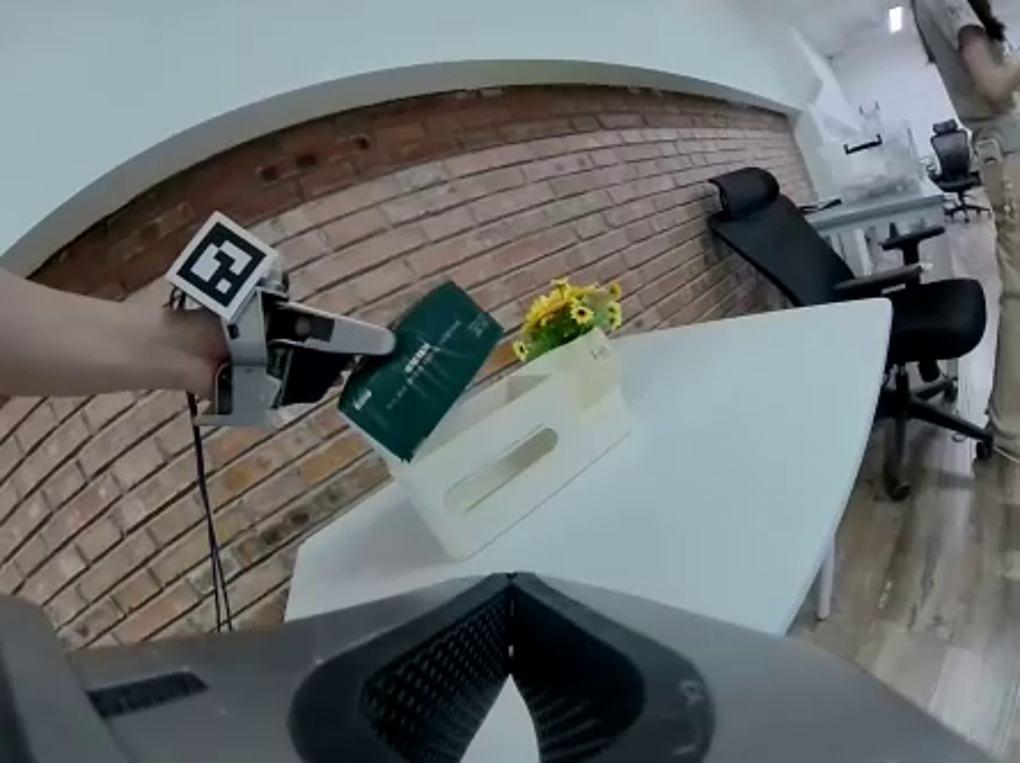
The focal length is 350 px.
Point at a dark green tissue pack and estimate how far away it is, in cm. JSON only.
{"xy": [402, 395], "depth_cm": 29.9}
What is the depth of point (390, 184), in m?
0.595
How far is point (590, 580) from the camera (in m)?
0.221
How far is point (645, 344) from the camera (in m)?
0.638
